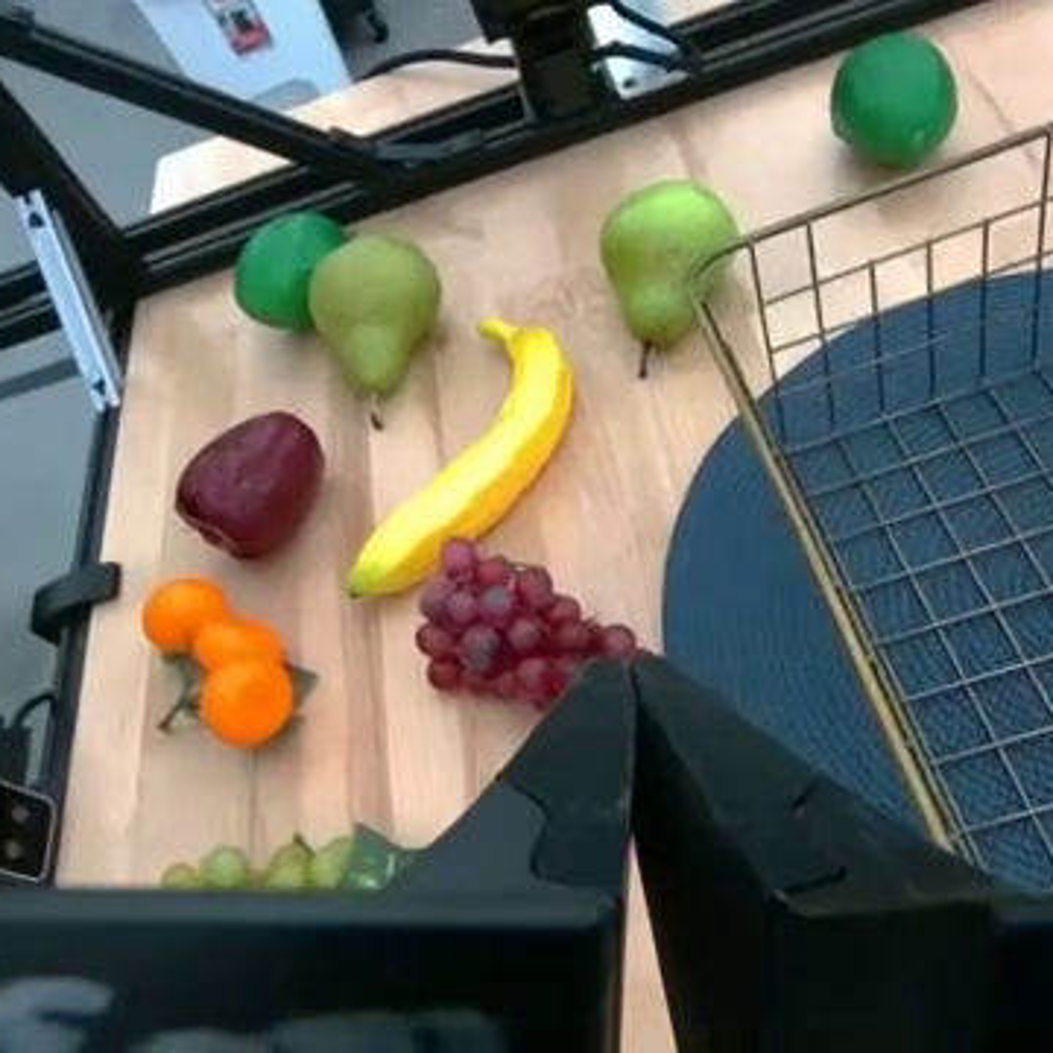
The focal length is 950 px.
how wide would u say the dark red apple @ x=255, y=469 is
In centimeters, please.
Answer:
8.1 cm
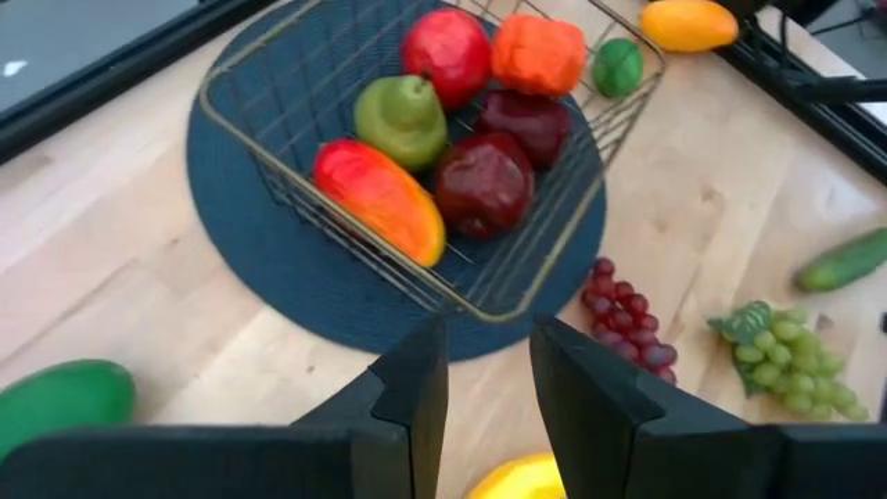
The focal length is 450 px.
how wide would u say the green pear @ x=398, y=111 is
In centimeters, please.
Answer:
7.7 cm
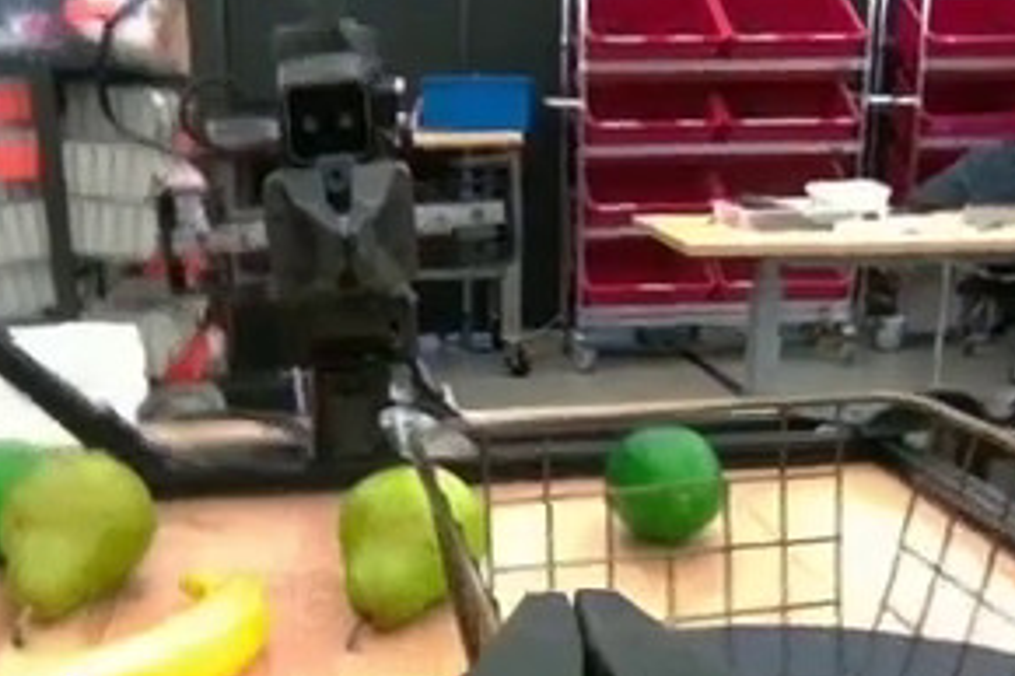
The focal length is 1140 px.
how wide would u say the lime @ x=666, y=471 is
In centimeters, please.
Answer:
6.2 cm
